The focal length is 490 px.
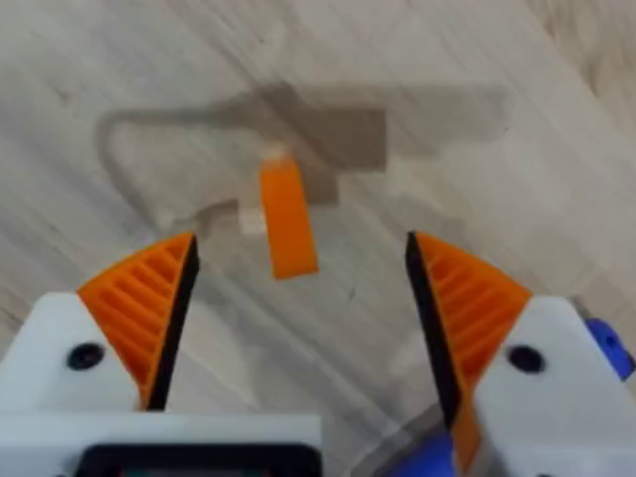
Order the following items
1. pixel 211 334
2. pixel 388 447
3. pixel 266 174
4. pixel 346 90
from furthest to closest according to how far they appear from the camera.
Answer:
1. pixel 388 447
2. pixel 211 334
3. pixel 346 90
4. pixel 266 174

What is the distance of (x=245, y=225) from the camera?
11.36 inches

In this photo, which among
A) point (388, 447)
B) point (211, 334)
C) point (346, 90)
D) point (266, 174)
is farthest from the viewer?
point (388, 447)

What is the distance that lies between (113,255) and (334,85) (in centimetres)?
16.4

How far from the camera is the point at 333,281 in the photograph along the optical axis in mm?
303

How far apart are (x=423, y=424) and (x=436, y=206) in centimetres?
15.2

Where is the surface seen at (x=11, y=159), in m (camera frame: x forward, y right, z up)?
(0.264, -0.173, 0.045)

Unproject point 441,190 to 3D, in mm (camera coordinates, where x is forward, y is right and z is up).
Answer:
(297, 75, 29)

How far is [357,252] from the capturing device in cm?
30.0

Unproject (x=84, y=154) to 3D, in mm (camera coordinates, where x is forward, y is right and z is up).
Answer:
(268, -133, 48)

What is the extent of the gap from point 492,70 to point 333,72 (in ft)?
0.302

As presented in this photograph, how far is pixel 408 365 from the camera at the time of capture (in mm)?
324

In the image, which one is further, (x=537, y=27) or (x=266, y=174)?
(x=537, y=27)

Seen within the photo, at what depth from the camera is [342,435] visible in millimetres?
332

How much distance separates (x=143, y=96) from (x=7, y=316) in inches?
6.21

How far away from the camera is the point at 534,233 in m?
0.310

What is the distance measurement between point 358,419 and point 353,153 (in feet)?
0.584

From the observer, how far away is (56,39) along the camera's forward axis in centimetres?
25.2

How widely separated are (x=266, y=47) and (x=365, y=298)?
161mm

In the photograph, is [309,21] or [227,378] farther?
[227,378]

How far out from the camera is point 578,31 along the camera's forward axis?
0.283 m

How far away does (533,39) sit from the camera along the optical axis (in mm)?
281

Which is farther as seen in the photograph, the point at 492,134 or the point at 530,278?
the point at 530,278
